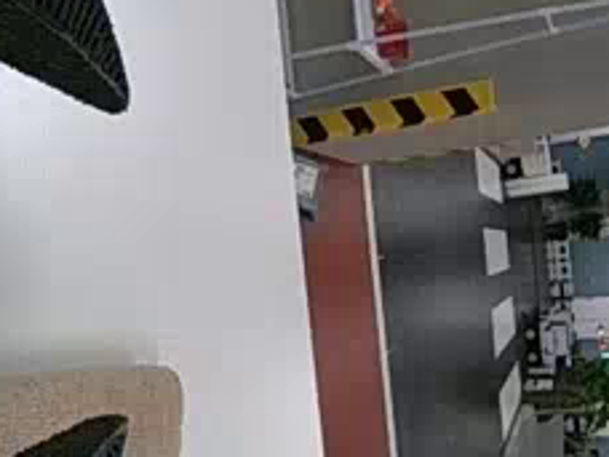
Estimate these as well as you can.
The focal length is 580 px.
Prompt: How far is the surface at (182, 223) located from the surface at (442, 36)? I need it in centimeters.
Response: roughly 183.8 cm

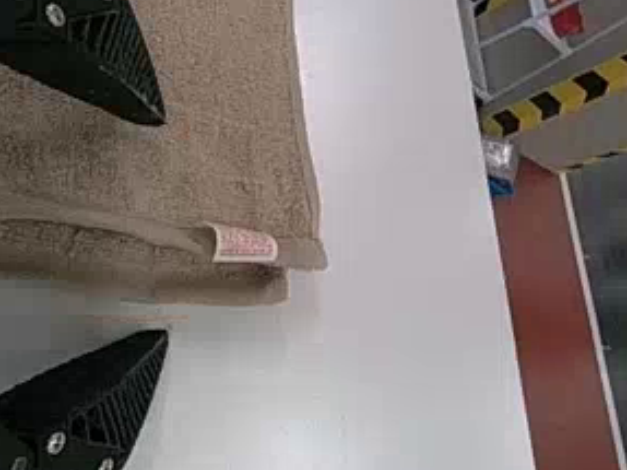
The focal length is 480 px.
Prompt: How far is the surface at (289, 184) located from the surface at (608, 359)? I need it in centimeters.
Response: roughly 310.0 cm

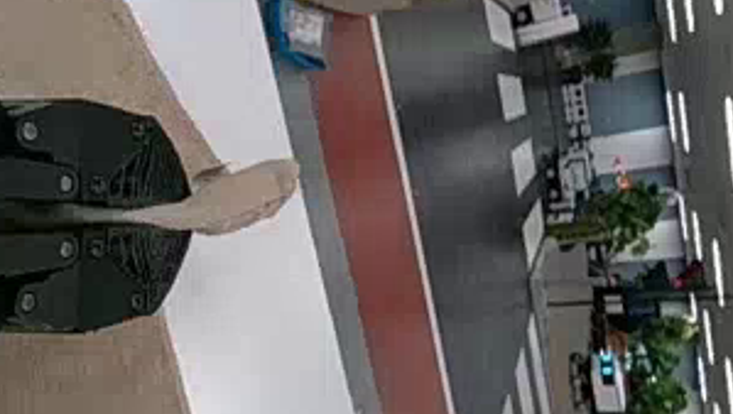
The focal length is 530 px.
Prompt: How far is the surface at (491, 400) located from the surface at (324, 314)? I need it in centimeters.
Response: roughly 433.0 cm

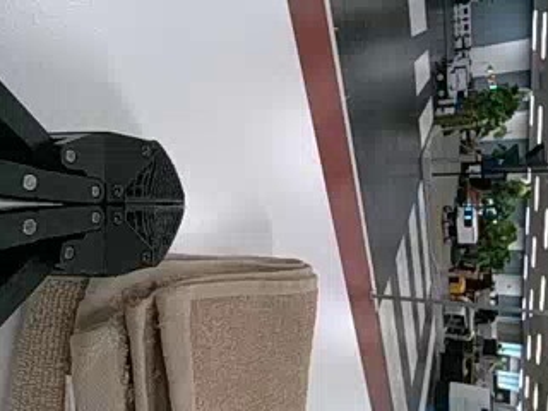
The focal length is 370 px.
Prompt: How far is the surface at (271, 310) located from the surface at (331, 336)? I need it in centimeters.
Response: roughly 25.9 cm

